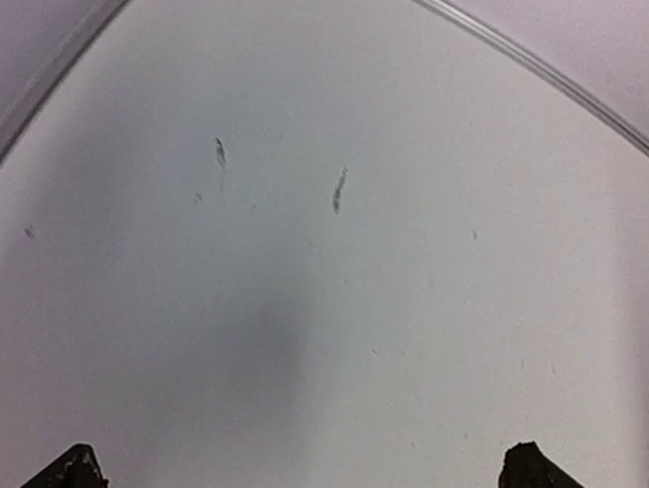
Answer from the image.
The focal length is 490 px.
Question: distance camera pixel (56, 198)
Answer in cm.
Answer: 20.5 cm

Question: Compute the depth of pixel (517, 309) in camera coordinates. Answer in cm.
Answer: 26.8 cm

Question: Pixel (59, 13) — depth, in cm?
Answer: 23.7 cm

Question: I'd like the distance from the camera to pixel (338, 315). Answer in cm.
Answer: 23.1 cm

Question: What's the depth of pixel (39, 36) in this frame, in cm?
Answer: 22.8 cm

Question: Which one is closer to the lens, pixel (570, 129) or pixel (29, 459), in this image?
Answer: Pixel (29, 459)

